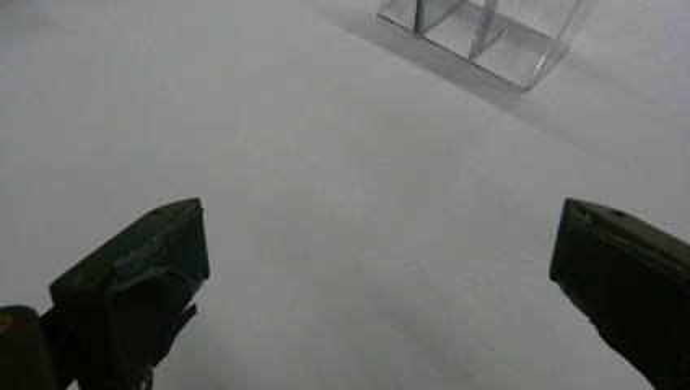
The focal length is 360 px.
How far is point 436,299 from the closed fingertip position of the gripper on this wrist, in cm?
7.6

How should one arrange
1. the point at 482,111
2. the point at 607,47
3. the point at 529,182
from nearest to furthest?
1. the point at 529,182
2. the point at 482,111
3. the point at 607,47

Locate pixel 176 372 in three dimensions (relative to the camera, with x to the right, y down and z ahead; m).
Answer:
(-0.074, 0.079, 0.156)

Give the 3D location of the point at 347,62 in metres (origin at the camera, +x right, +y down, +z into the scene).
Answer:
(0.002, -0.091, 0.245)

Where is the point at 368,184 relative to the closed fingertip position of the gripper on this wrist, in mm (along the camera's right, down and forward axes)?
(5, -12, 84)

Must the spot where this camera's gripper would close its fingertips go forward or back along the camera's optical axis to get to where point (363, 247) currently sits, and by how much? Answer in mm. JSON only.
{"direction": "forward", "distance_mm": 67}

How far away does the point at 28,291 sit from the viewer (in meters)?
0.178

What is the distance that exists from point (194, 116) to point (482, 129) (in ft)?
0.593

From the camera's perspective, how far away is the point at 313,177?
0.201 metres

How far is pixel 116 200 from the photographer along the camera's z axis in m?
0.201

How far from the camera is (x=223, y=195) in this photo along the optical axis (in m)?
0.198

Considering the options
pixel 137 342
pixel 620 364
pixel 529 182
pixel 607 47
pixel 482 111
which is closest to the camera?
pixel 137 342

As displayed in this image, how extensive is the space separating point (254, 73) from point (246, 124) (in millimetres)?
45

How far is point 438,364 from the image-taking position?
0.499 ft

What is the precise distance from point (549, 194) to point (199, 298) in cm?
18.8

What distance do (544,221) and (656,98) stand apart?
0.121 meters

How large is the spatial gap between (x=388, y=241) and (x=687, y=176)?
16.7 cm

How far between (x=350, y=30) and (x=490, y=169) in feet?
0.484

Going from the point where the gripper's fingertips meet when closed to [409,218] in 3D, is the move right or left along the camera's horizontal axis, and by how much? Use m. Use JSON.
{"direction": "right", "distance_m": 0.025}

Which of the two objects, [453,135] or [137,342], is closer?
[137,342]

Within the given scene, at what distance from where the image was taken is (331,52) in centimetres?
25.0

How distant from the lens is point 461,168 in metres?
0.199

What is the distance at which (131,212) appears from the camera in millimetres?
197

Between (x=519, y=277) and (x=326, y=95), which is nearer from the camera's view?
(x=519, y=277)

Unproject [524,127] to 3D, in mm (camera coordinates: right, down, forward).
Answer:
(107, -40, 210)

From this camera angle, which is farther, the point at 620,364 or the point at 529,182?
the point at 529,182

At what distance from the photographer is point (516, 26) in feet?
0.810
